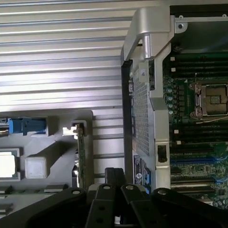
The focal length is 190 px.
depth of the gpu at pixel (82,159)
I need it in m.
0.318m

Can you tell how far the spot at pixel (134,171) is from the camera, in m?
0.367m

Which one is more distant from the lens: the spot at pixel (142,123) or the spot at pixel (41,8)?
The spot at pixel (41,8)

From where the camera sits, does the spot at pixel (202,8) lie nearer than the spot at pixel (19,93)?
Yes

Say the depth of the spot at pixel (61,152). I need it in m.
0.365m

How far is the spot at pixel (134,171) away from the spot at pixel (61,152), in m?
0.148m

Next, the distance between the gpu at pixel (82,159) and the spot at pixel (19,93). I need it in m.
0.190m

